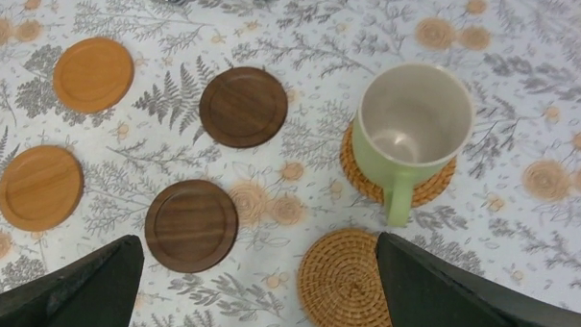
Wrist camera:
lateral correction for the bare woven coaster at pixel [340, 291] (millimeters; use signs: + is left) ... -70
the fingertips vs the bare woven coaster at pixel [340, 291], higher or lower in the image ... higher
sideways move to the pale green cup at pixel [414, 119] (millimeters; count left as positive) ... -134
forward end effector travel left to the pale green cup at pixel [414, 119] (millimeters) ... 197
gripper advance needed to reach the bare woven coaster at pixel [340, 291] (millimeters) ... 85
